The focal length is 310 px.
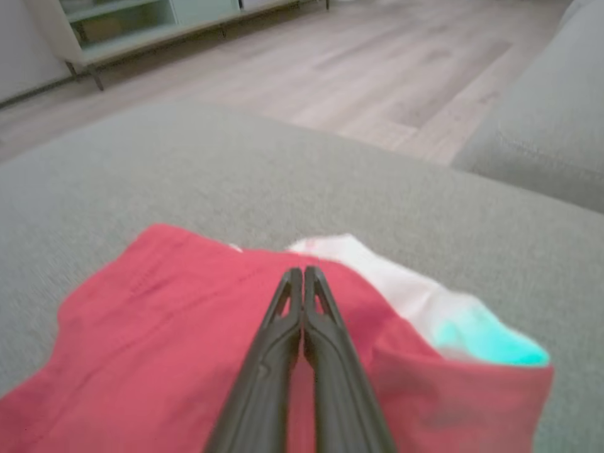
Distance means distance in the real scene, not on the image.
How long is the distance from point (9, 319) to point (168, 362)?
0.474 ft

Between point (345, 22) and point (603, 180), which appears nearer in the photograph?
point (603, 180)

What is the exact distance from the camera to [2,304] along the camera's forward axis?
17.6cm

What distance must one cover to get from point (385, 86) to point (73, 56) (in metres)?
1.481

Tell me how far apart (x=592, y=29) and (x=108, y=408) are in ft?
2.953

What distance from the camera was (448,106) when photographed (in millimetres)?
1176

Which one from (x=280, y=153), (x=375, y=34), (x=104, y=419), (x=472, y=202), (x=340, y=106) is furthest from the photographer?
(x=375, y=34)

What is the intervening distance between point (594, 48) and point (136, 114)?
2.316 ft

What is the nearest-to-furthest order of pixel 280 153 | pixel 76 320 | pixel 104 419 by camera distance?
1. pixel 104 419
2. pixel 76 320
3. pixel 280 153

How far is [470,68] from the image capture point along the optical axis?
1438 mm

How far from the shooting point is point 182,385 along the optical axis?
0.090 metres

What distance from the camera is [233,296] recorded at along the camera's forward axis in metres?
0.115

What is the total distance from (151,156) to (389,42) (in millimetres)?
1909

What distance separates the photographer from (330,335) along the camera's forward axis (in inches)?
2.86

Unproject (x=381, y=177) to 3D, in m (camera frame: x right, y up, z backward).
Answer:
(0.063, 0.039, -0.251)

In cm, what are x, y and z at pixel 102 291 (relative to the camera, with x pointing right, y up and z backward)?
(-7.9, -2.6, -11.9)

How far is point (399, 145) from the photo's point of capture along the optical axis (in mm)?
995

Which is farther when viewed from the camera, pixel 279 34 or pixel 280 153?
pixel 279 34

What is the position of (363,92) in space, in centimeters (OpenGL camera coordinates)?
(25.1, 54.7, -131.7)

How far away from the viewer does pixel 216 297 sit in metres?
0.115

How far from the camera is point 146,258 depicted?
12.9 centimetres

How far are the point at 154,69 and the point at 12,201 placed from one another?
6.098 feet

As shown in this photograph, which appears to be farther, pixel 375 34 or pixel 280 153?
pixel 375 34
